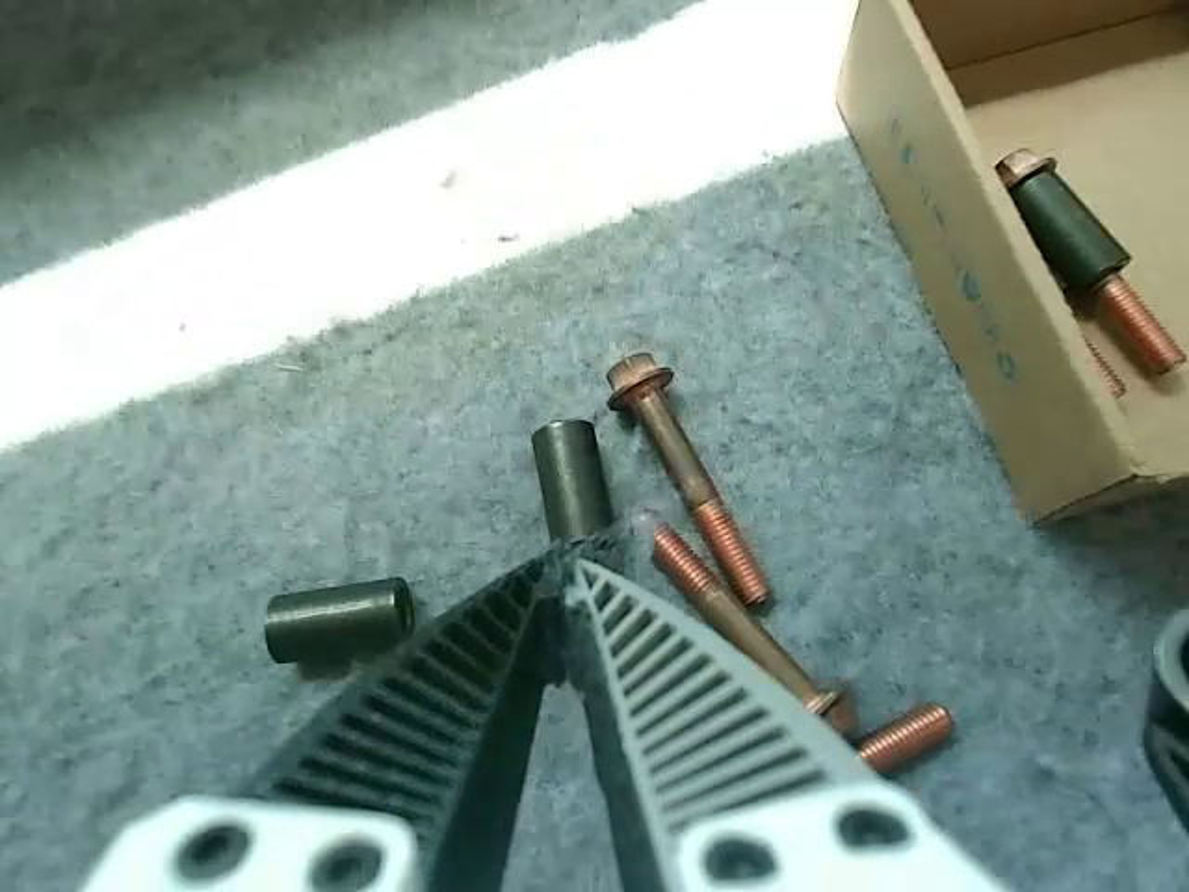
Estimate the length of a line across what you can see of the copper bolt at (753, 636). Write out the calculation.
Physical size ≈ 6.7 cm
Opposite edges: (653, 541), (851, 729)
Size in pixels = √((851 − 653)² + (729 − 541)²) = 273 px
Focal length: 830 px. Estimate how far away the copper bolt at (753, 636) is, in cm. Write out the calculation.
Depth = focal length × physical size / size in pixels = 830 × 6.7 / 273 = 20.4 cm
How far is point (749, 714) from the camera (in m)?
0.092
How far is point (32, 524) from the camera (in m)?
0.238
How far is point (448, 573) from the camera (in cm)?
22.8
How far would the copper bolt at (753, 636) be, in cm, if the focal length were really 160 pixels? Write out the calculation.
Depth = focal length × physical size / size in pixels = 160 × 6.7 / 273 = 3.9 cm
